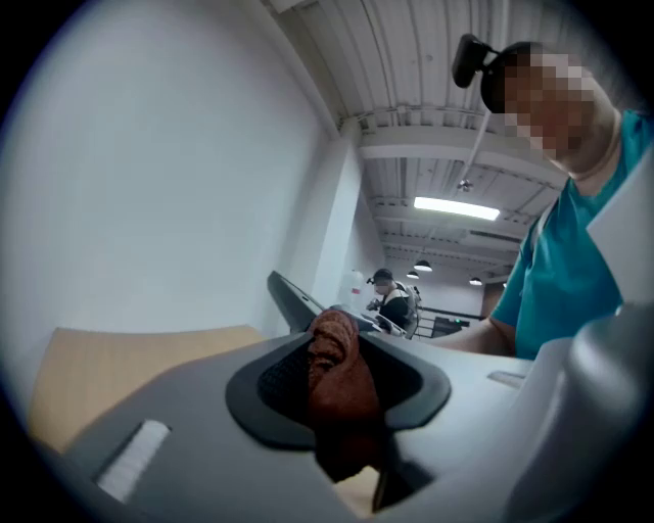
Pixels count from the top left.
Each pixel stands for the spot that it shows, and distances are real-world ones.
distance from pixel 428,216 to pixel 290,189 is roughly 2.73 m
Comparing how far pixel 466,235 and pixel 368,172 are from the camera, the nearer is pixel 368,172.
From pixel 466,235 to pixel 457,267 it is 1.60 m.
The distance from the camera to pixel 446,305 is 3.61 m.
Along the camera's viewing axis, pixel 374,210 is 3.05 m out.
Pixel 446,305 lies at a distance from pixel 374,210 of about 3.34 m.
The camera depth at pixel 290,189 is 1.01 m.
